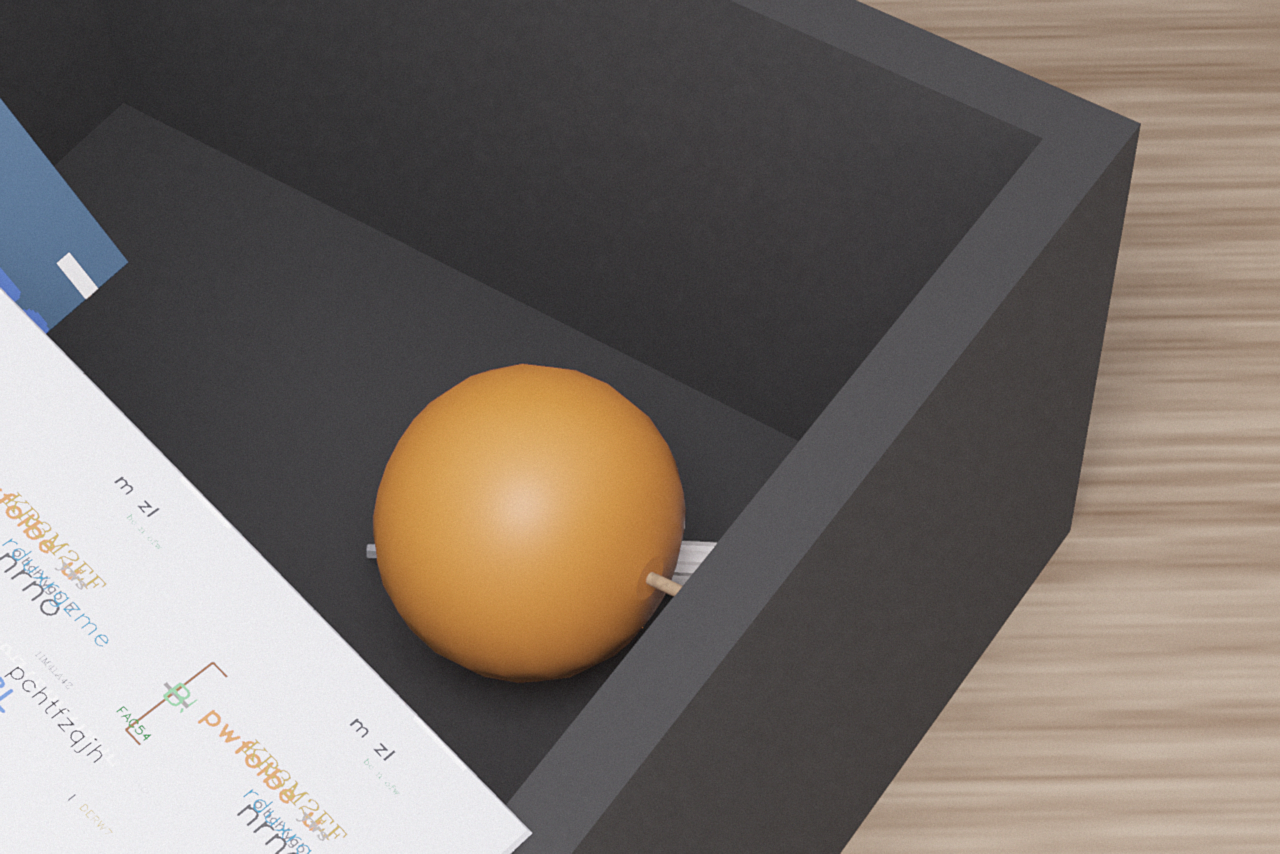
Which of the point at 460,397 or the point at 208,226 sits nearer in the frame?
the point at 460,397

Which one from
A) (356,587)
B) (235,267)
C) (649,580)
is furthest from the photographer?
(235,267)

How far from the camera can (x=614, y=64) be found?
1.845ft

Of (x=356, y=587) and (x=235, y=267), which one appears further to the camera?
(x=235, y=267)

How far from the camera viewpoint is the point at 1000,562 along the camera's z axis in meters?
0.561

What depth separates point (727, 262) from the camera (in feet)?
1.920

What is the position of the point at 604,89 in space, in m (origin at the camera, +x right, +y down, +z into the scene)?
(-0.007, -0.067, 0.570)

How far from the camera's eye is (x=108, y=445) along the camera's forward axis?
0.425 meters

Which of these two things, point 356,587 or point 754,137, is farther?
point 356,587

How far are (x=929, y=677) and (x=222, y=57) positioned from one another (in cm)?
21.8

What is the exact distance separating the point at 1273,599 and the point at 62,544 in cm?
27.8

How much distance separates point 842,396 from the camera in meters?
0.470

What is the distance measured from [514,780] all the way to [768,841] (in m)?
0.073

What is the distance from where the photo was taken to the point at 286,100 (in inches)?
25.17

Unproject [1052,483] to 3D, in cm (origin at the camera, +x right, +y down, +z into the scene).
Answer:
(8.2, 1.1, 56.9)

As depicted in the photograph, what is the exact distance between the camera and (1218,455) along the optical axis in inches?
24.18

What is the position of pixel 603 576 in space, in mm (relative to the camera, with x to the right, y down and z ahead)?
(-7, 28, 532)

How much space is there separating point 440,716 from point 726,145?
0.126 meters

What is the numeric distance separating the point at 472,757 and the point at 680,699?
14.0 cm

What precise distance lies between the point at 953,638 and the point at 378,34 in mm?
175

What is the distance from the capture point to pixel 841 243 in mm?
559

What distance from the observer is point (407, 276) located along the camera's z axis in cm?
64.5

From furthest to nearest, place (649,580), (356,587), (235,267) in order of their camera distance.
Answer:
1. (235,267)
2. (356,587)
3. (649,580)
